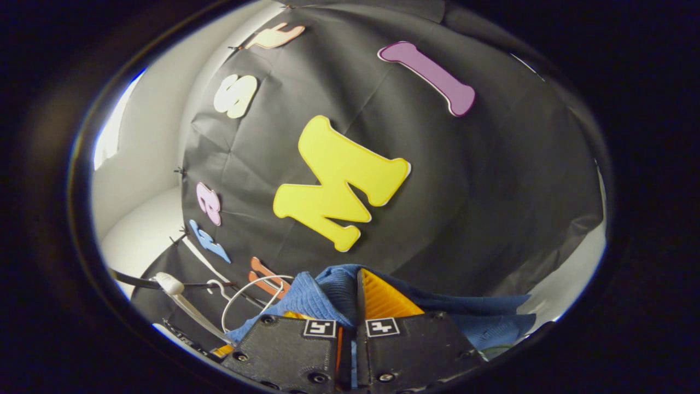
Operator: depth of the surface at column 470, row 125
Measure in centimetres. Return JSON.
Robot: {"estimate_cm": 34.4}
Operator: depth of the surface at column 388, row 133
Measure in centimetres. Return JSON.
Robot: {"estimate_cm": 39.4}
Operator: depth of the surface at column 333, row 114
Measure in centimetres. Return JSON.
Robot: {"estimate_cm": 39.8}
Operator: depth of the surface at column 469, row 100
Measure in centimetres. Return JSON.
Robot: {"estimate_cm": 31.7}
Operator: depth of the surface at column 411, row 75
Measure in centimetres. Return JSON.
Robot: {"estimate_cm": 32.5}
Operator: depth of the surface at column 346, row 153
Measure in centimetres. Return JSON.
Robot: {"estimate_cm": 42.1}
